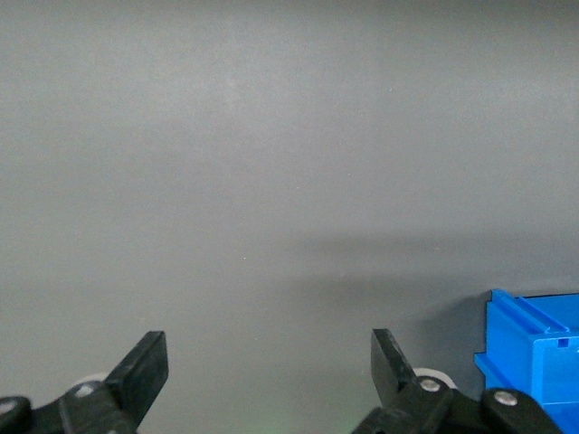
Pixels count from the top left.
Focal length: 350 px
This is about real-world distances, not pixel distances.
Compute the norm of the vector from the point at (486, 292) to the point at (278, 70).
47.8 centimeters
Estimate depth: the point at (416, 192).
53.8 centimeters
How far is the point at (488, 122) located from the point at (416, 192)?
14.6 centimeters
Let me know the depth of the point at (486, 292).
56.6 centimeters
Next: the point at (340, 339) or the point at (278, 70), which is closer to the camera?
the point at (278, 70)
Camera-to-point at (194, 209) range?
54.5 centimeters
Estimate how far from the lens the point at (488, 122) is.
52.0 centimeters
